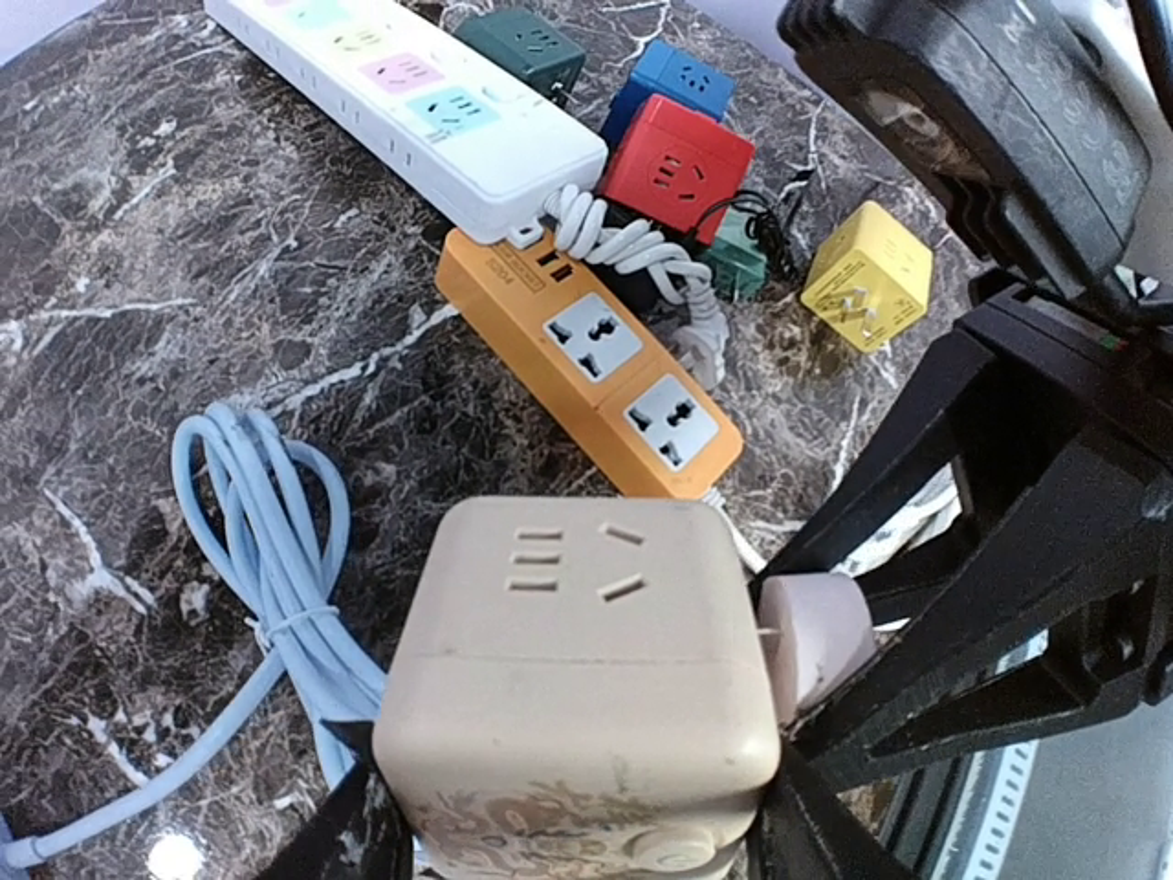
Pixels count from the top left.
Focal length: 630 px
To grasp the socket near 536,303, the gripper must open about 6 cm.
The range from the camera to the socket near 536,303 is 26 cm.
The picture puts the plug near 580,682 at a depth of 8 cm.
The estimated length of the socket near 536,303 is 14 cm.
